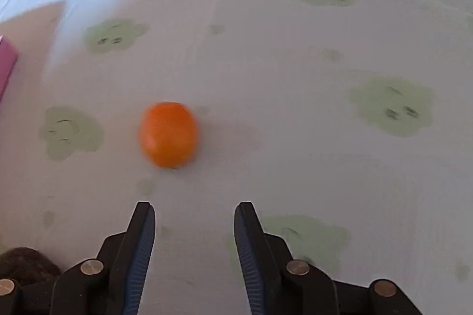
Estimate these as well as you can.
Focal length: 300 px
> Is the small orange located at (x=169, y=128) small enough across to fit a 5 cm opening? True or false?
True
